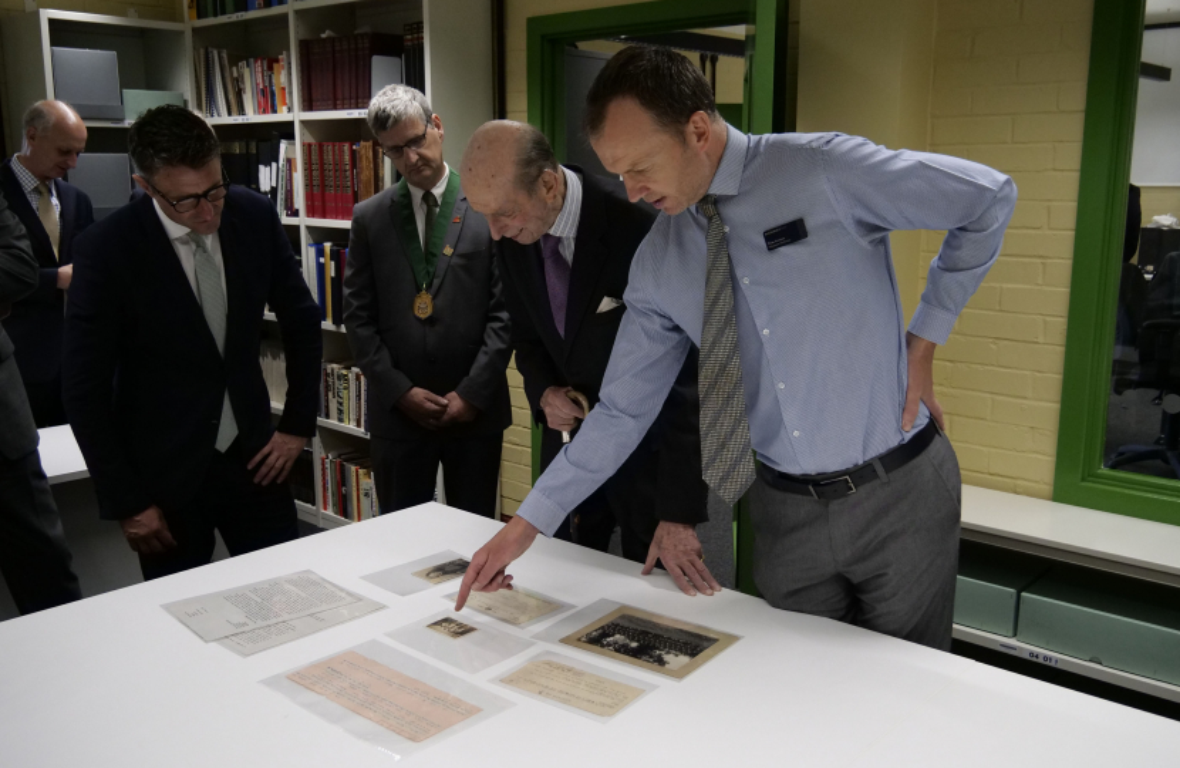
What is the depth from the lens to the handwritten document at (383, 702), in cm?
134.3
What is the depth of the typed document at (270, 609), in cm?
166.5
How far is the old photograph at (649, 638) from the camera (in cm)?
150.7
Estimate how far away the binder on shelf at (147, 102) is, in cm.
485.2
